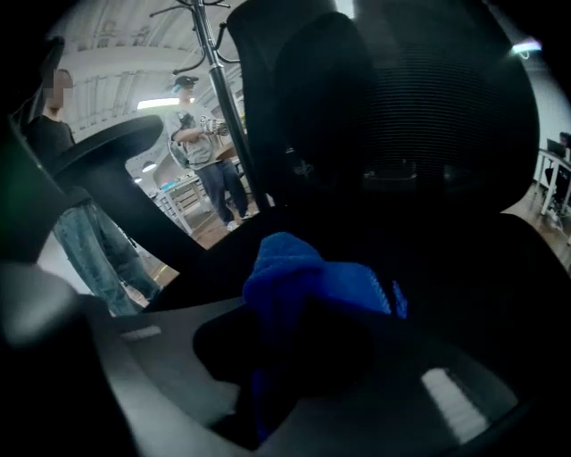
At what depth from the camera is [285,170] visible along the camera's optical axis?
0.22m

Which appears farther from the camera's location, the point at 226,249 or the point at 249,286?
the point at 226,249

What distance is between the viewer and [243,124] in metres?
0.35

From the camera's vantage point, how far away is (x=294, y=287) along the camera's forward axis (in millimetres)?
78

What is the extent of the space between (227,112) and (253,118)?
247 millimetres

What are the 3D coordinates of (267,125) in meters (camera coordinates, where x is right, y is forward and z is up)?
(-0.029, 0.173, 0.149)

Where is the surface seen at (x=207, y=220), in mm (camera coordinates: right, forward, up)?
(-1293, 2023, 79)

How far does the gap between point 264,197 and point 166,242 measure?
0.35 meters

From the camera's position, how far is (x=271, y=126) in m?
0.17

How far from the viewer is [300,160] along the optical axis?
7.71 inches

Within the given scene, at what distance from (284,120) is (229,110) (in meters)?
0.29

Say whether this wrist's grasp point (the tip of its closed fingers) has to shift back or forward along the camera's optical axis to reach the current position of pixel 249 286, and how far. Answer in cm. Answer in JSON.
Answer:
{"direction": "back", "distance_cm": 3.5}

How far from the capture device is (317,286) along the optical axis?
8.0cm

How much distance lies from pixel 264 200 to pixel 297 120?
13.12 inches

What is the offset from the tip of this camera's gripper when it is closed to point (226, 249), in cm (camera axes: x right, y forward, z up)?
(-8.8, 9.3, 1.6)

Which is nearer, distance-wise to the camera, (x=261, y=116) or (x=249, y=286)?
(x=249, y=286)

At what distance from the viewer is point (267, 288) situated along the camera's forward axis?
0.243 feet

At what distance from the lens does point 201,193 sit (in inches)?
90.52

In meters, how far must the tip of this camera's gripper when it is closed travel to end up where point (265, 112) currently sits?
0.23

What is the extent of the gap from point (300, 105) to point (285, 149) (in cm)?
6.6

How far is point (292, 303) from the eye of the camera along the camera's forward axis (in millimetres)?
77

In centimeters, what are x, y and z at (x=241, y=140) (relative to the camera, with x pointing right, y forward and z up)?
(-13.7, 35.9, 25.8)

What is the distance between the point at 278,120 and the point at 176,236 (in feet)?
0.72

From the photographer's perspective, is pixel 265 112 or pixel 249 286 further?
pixel 265 112
